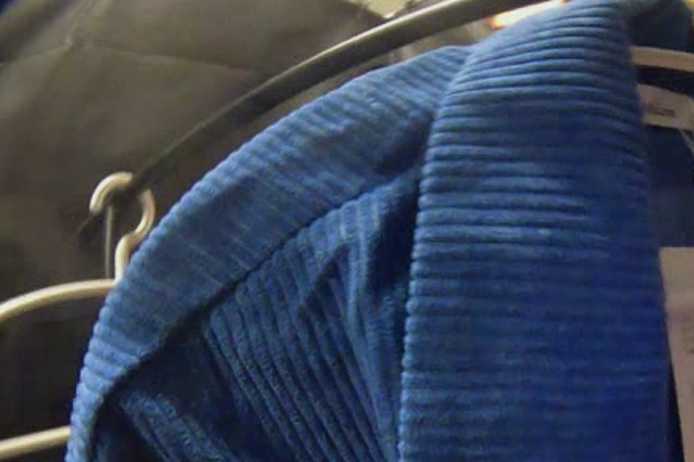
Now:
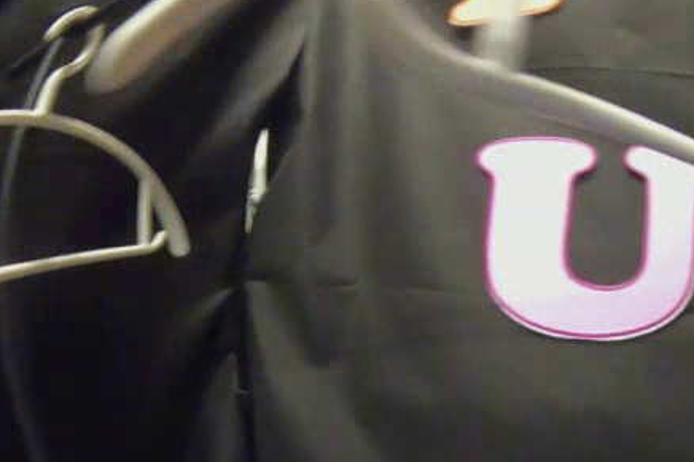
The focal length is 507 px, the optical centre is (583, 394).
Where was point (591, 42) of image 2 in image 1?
hidden
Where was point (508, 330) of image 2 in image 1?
hidden
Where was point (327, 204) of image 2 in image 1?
hidden
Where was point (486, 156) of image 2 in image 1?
hidden
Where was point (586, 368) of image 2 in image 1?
out of view
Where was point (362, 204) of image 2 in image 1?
hidden
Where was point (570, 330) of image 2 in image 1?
out of view
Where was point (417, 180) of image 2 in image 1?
hidden
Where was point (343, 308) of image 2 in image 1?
hidden
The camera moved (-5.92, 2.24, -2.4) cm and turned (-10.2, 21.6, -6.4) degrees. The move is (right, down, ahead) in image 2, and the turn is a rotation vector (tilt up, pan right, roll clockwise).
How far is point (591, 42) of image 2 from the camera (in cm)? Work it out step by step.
Match in image 1: hidden, so can't triangulate
Depth by eye: about 53.2 cm
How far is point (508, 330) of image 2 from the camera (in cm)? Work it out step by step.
Match in image 1: hidden, so can't triangulate
Depth by eye: about 64.1 cm
